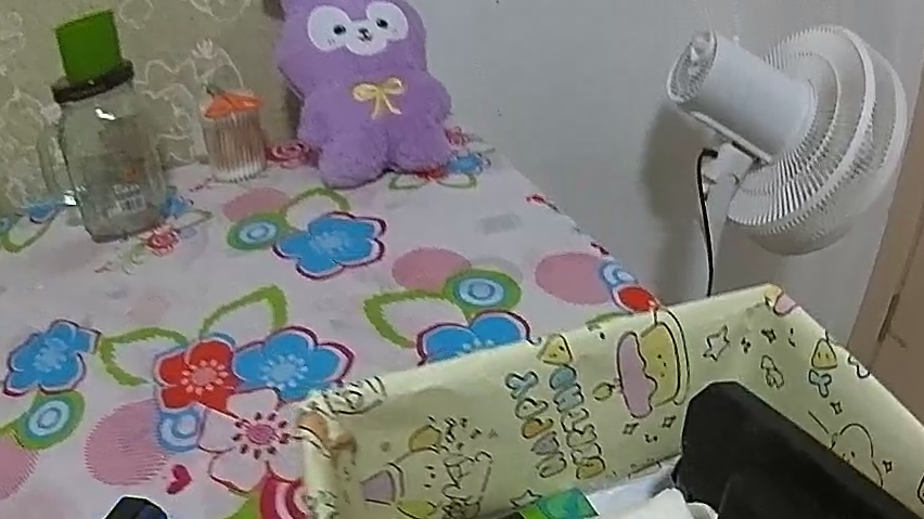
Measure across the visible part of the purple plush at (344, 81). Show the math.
Actual size ~ 11.6 cm
Endpoints: (299, 94), (426, 58)
Size in pixels = sqrt((426 - 299)**2 + (94 - 58)**2) = 132 px
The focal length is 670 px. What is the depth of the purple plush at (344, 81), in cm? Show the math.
Distance = focal length * actual size / size in pixels = 670 * 11.6 / 132 = 58.9 cm
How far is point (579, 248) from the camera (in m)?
0.465
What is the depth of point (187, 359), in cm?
38.5
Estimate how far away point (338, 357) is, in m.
0.382
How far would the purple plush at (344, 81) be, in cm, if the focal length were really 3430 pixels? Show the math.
Distance = focal length * actual size / size in pixels = 3430 * 11.6 / 132 = 301.4 cm
